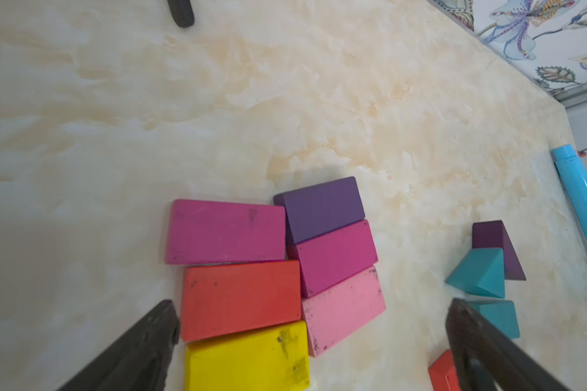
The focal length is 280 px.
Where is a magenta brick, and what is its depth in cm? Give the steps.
Location: (217, 232)
Endpoints: (169, 231), (284, 236)
Size in pixels = √((284 − 169)² + (236 − 231)²) = 115 px
Real size ≈ 5.9 cm
Depth = focal length × real size / size in pixels = 280 × 5.9 / 115 = 14.4 cm
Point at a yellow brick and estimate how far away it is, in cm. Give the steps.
Location: (250, 368)
Endpoints: (185, 383), (307, 359)
Size in pixels = √((307 − 185)² + (383 − 359)²) = 124 px
Real size ≈ 5.9 cm
Depth = focal length × real size / size in pixels = 280 × 5.9 / 124 = 13.3 cm
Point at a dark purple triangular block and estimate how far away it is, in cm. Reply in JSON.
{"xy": [488, 233], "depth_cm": 27.0}
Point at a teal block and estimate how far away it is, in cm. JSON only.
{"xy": [478, 276], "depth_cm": 23.0}
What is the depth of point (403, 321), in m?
0.208
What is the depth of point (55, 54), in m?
0.136
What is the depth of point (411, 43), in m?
0.317
